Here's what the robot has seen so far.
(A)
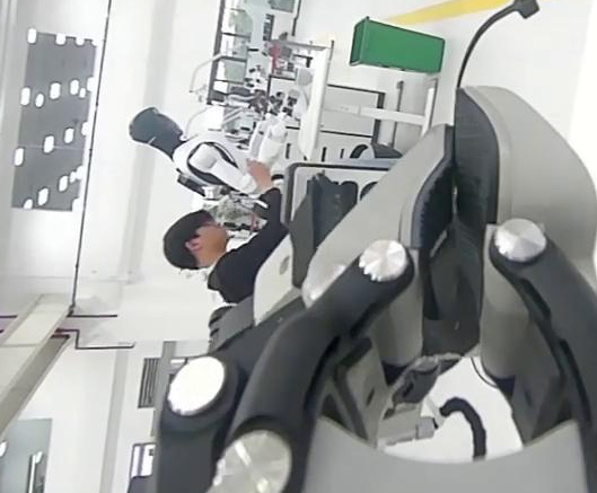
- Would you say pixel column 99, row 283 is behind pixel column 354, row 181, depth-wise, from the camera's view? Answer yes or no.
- yes
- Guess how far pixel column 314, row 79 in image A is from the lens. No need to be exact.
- 9 feet
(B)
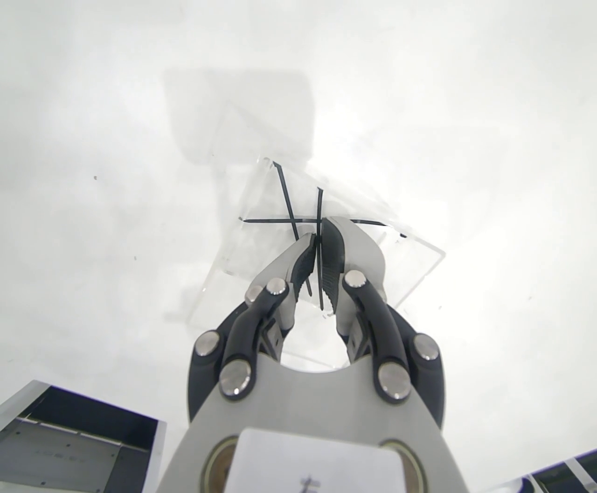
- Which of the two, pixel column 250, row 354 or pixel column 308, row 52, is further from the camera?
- pixel column 308, row 52
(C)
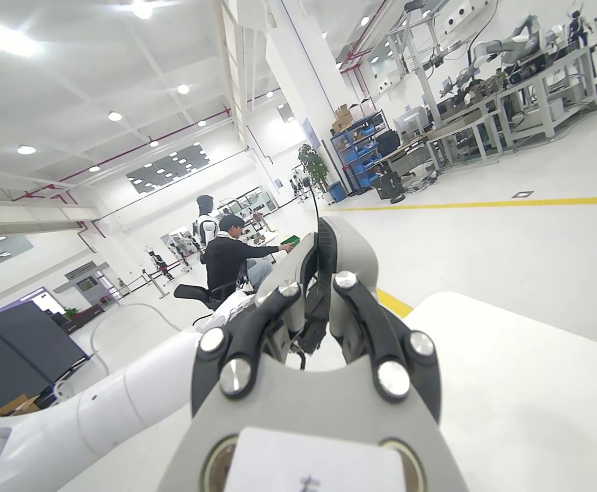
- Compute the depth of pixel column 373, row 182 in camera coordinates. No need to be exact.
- 13 feet
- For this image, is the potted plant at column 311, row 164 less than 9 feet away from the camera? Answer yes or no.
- no
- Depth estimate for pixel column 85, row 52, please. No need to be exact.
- 11 feet
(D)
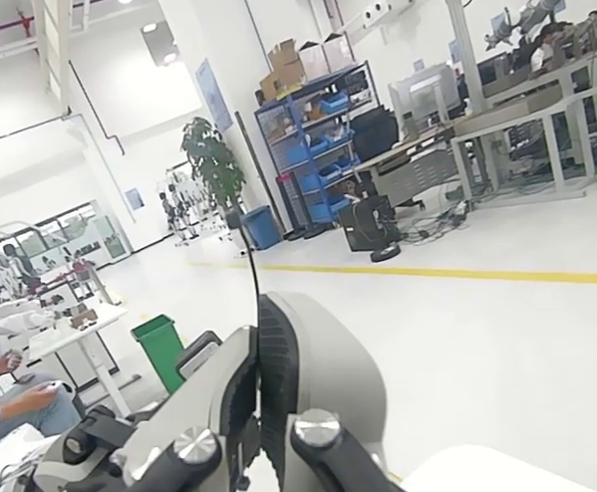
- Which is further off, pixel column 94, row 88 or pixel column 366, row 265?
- pixel column 94, row 88
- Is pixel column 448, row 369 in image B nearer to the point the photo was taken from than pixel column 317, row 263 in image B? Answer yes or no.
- no
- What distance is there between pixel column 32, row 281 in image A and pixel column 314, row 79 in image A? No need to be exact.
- 21 feet
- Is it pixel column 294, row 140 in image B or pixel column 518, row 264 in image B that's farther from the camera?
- pixel column 518, row 264 in image B
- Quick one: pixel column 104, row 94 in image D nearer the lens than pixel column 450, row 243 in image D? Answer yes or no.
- no
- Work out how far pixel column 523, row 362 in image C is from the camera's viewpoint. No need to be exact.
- 1 foot
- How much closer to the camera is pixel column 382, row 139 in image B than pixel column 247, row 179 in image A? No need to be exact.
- 9 feet
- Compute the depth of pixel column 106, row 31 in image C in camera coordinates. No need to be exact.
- 11 feet
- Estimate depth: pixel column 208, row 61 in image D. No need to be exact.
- 17 feet
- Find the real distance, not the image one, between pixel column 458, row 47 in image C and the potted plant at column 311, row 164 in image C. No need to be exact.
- 11 feet
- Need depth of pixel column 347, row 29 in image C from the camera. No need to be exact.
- 18 feet
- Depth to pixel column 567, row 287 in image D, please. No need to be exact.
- 7 feet
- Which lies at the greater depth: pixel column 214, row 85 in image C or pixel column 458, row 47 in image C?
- pixel column 214, row 85 in image C
